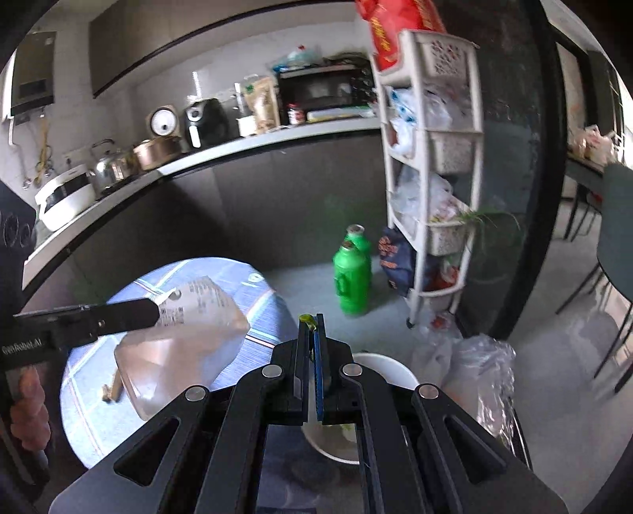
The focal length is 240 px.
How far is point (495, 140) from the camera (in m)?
0.455
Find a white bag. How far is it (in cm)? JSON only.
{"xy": [201, 329], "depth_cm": 13.3}
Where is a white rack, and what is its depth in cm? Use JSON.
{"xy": [445, 154], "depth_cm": 53.9}
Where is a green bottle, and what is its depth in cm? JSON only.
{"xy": [350, 265], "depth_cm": 92.0}
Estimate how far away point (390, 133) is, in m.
0.762
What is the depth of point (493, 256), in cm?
61.0
